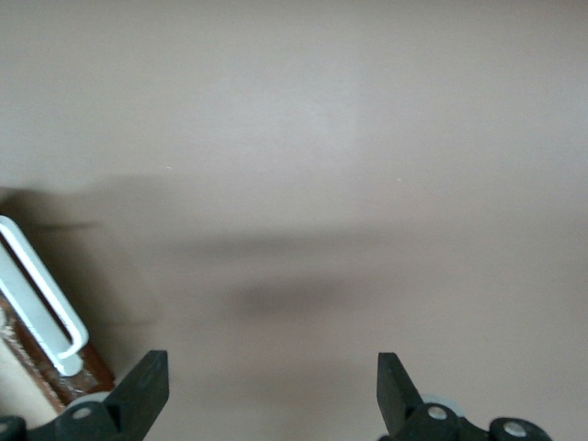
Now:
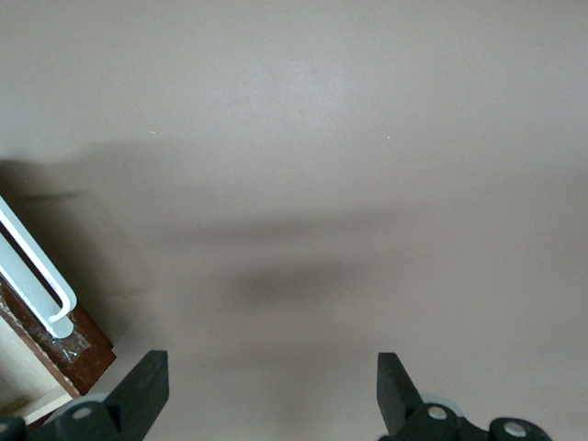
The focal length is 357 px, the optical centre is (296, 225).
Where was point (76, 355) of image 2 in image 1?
[83, 392]
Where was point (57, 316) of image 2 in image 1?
[67, 353]
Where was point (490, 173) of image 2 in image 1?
[497, 216]
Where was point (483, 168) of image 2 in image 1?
[491, 211]
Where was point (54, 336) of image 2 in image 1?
[62, 374]
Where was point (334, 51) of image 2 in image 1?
[349, 96]
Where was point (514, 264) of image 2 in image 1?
[521, 305]
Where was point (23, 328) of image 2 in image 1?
[33, 366]
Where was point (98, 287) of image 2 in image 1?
[105, 318]
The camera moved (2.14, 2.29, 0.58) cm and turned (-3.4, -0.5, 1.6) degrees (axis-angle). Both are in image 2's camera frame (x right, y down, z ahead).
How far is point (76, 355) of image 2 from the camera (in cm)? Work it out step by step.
In image 1: (83, 392)
Lens distortion: small
Corrected for the turn = (83, 392) rotated by (3.4, 0.5, -1.6) degrees = (97, 372)
Disparity in x = 97 − 76 = 21 px
Pixels from centre = 97 − 296 = -199 px
Depth = (focal length × move right − pixels from centre × move ahead) / disparity = (357 × 2.14 − (-199) × 0.58) / 21 = (763.98 − (-115.42)) / 21 = 879.4 / 21 = 41.9 cm
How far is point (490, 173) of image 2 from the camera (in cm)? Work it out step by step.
In image 1: (497, 216)
Lens distortion: small
Corrected for the turn = (497, 216) rotated by (3.4, 0.5, -1.6) degrees = (501, 189)
Disparity in y = 189 − 173 = 16 px
Pixels from centre = 189 − 225 = -36 px
Depth = (focal length × move down − pixels from centre × move ahead) / disparity = (357 × 2.29 − (-36) × 0.58) / 16 = (817.53 − (-20.88)) / 16 = 838.41 / 16 = 52.4 cm
